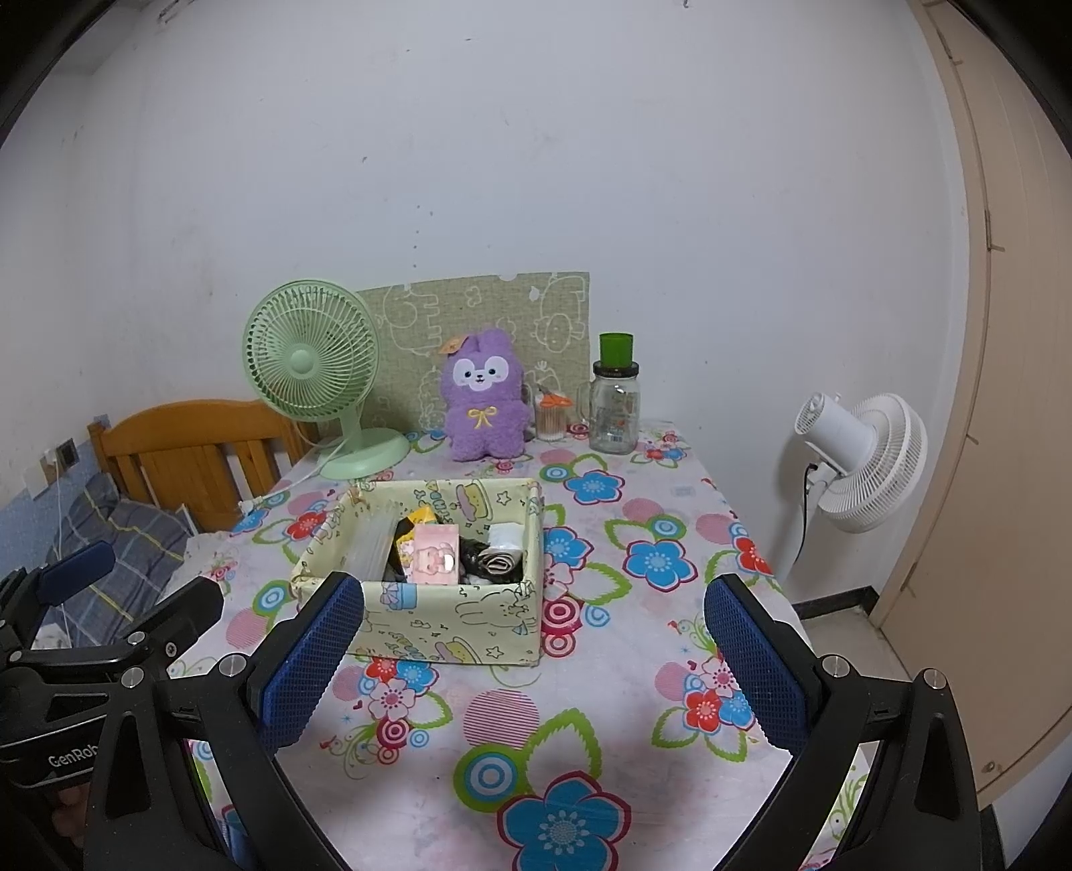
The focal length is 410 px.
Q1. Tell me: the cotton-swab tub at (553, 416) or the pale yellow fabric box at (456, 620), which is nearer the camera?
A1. In the comparison between the cotton-swab tub at (553, 416) and the pale yellow fabric box at (456, 620), the closer to the camera is the pale yellow fabric box.

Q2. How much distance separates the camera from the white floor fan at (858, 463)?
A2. The white floor fan at (858, 463) appears at a camera distance of 58.6 cm.

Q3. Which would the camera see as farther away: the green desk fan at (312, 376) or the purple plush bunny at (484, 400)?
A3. As for the green desk fan at (312, 376) and the purple plush bunny at (484, 400), the farther away is the purple plush bunny.

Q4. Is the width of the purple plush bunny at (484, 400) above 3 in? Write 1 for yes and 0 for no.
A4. 1

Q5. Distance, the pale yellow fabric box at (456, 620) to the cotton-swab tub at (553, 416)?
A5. From the pale yellow fabric box at (456, 620) to the cotton-swab tub at (553, 416) it is 45.6 cm.

